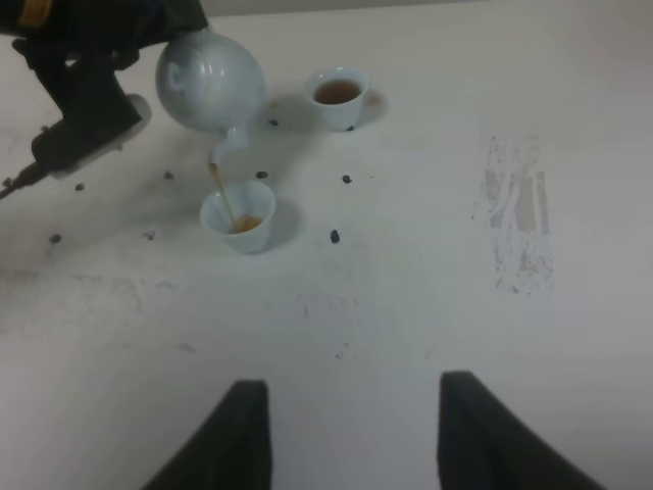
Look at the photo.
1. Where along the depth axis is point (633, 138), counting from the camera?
about 0.511m
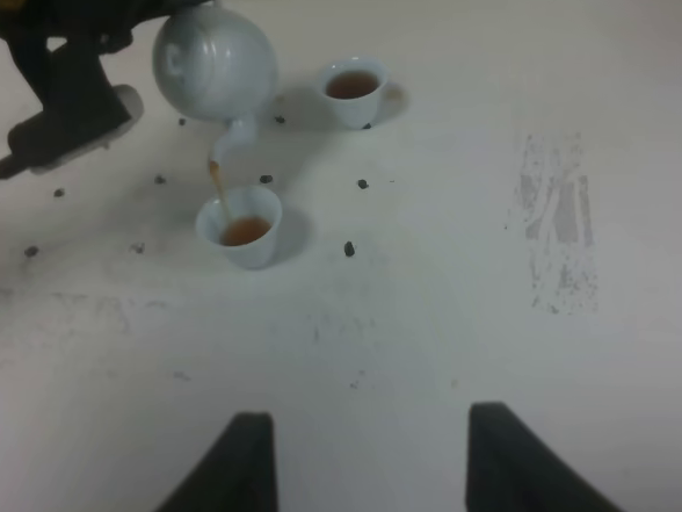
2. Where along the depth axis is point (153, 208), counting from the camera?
about 0.548m
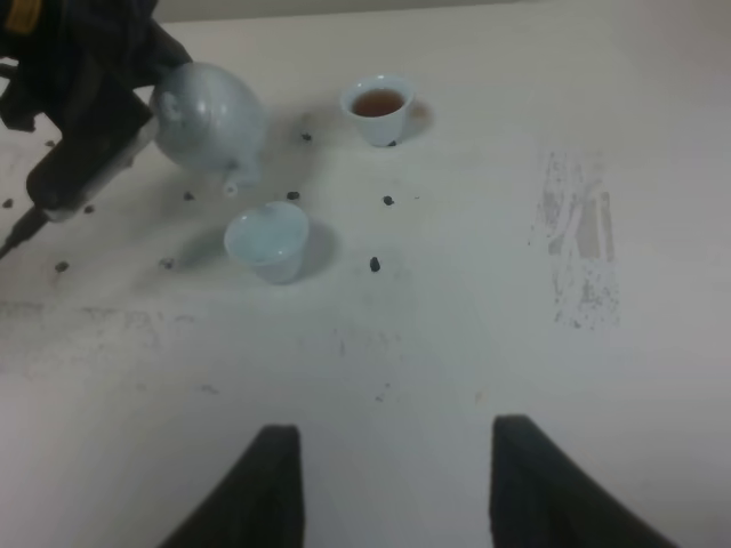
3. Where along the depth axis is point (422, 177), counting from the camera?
about 0.542m
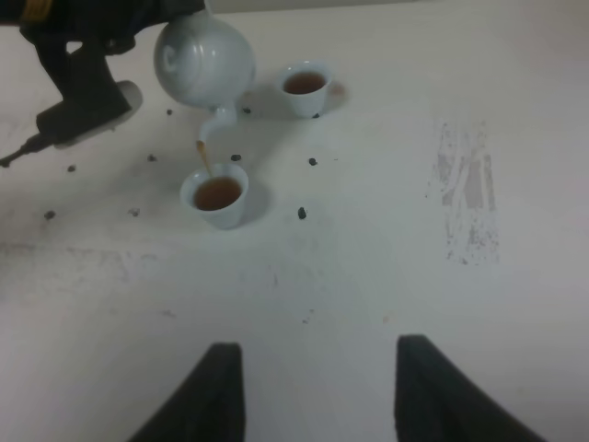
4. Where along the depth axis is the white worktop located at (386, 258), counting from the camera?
about 0.444m
